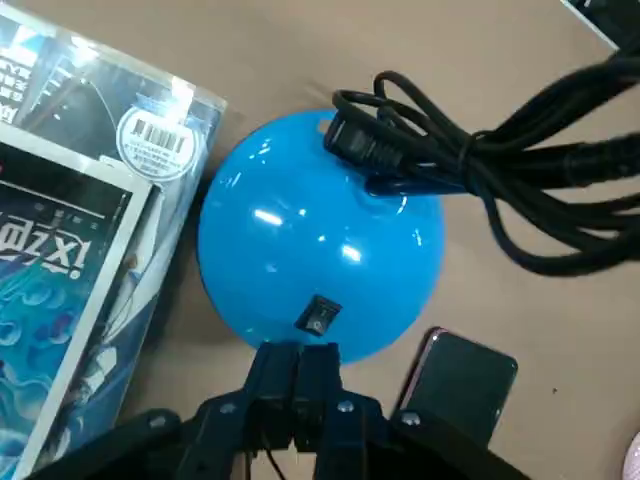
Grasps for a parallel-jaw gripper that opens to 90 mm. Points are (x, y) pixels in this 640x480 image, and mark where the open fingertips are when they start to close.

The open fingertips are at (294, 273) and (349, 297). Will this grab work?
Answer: No

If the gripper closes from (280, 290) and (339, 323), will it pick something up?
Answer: Yes

